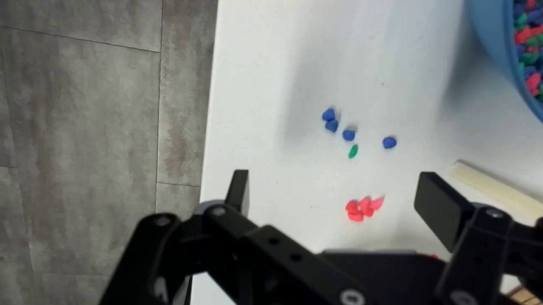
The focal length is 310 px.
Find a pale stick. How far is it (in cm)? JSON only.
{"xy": [492, 187], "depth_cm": 22.8}
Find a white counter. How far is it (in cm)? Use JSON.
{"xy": [263, 85], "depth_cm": 19.0}
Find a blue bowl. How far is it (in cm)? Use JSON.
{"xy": [494, 38], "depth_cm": 14.2}
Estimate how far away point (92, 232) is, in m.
1.195
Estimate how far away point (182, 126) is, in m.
1.068
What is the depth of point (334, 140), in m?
0.208
